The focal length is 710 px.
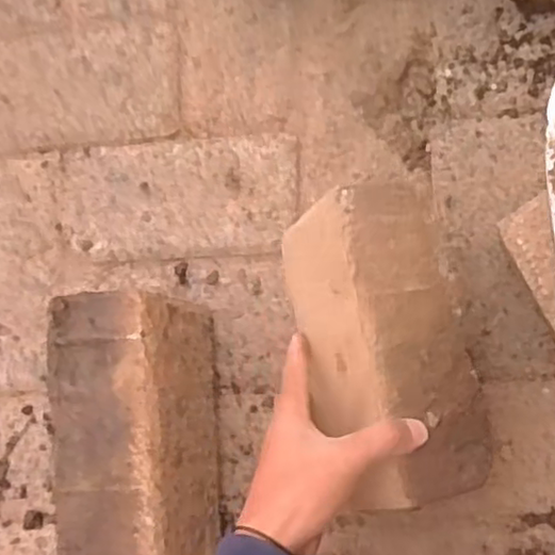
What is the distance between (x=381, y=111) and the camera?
0.589m

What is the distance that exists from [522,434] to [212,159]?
1.137ft

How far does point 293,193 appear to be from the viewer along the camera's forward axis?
60.8cm

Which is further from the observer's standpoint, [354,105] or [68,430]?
[354,105]

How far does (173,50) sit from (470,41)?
259 millimetres

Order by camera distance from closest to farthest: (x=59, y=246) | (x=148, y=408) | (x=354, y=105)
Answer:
1. (x=148, y=408)
2. (x=354, y=105)
3. (x=59, y=246)

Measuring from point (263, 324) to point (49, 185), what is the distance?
0.235 metres

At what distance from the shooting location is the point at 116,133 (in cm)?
67.6

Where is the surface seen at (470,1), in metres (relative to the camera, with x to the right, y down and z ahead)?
(0.160, -0.223, 0.584)

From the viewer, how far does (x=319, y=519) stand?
39.4 centimetres

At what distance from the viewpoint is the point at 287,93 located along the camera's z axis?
0.631m

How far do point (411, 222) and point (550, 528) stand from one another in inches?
10.14

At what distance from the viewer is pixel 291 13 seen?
63.8 centimetres

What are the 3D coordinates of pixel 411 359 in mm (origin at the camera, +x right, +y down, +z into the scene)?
(86, 52, 439)

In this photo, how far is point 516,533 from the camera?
50.4 centimetres

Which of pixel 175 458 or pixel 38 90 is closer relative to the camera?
pixel 175 458

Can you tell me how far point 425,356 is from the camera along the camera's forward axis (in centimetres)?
44.2

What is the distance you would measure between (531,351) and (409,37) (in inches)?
10.85

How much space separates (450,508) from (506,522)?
0.148ft

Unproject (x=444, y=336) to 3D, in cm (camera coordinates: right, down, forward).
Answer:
(11.1, 3.9, 45.1)

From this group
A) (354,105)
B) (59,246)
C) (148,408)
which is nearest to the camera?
(148,408)

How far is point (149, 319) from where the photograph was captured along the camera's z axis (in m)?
0.519
